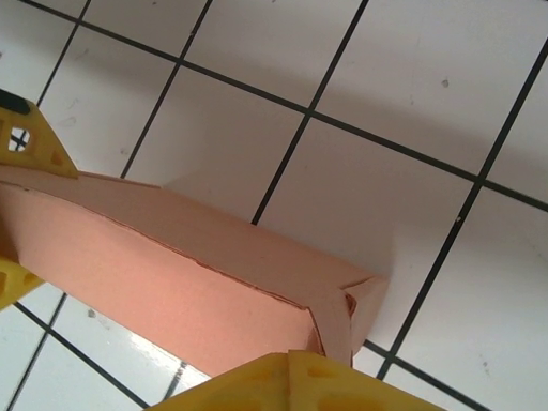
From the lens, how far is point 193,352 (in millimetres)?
130

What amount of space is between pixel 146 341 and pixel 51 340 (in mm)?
74

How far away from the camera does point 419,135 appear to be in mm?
226

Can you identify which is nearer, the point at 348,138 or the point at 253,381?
the point at 253,381

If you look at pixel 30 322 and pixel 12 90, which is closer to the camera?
pixel 30 322

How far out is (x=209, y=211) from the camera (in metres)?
0.238

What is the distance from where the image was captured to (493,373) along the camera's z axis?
19.6cm

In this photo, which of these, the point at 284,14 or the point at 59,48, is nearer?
the point at 284,14

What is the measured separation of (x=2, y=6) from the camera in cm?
35.0

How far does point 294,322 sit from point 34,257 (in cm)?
11.0

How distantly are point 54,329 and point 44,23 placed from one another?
9.13 inches

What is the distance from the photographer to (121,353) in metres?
0.262

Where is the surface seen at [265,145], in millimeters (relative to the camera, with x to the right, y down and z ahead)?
(-5, -36, 254)

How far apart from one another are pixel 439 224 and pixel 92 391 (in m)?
0.232

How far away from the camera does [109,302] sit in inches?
5.77

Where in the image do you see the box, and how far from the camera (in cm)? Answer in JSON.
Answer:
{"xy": [171, 268], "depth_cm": 13.0}

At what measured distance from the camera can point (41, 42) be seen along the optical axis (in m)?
0.329

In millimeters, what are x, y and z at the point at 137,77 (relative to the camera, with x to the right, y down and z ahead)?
(-94, -88, 293)
